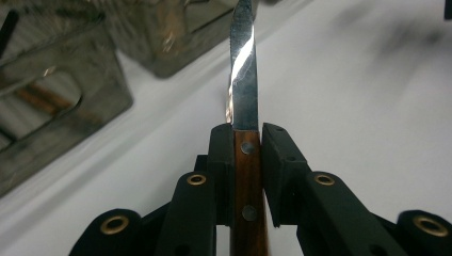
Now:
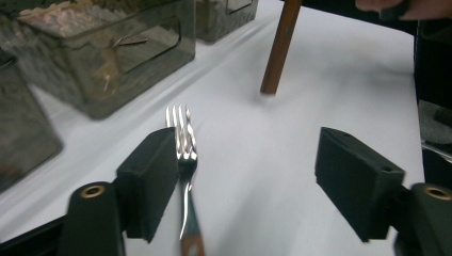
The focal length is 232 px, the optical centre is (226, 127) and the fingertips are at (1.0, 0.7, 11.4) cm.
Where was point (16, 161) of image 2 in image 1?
[97, 112]
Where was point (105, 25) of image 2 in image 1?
out of view
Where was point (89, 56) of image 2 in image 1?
[161, 14]
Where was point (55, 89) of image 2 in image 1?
[125, 45]
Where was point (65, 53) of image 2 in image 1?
[141, 11]
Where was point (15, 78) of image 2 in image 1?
[102, 33]
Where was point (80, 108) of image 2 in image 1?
[146, 65]
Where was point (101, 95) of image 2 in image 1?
[165, 54]
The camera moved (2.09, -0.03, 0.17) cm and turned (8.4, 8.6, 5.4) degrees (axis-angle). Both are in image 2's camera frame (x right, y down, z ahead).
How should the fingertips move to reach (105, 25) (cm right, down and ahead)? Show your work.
In image 1: out of view, so can't triangulate
Depth by eye ≈ 16.8 cm
Right of the camera ≈ -8.9 cm
Down from the camera ≈ -7.5 cm
Offset = (right, down, depth) - fingertips = (-8.9, -7.5, 16.8) - (1.0, 0.7, 11.4) = (-9.9, -8.2, 5.4) cm
Would closing now pinch that exact spot? no
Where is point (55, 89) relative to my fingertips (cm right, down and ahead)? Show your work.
In image 1: (125, 45)
Lens distortion: small
With the camera's turn undone = (125, 45) rotated by (-8.4, -8.6, -5.4) degrees = (79, 88)
Disparity in x = 79 - 55 = 24 px
Pixels from centre = 79 - 226 = -147 px
Depth = (focal length · move right - pixels from centre · move ahead) / disparity = (232 · 2.09 - (-147) · 0.17) / 24 = (484.88 - (-24.99)) / 24 = 509.87 / 24 = 21.2 cm
Right of the camera = (x - centre x) · depth / focal length = (55 - 226) · 21.2 / 232 = -15.6 cm
Down from the camera = (y - centre y) · depth / focal length = (89 - 127) · 21.2 / 232 = -3.5 cm
Offset = (right, down, depth) - fingertips = (-15.6, -3.5, 21.2) - (1.0, 0.7, 11.4) = (-16.6, -4.2, 9.8) cm
Would closing now pinch that exact spot? no
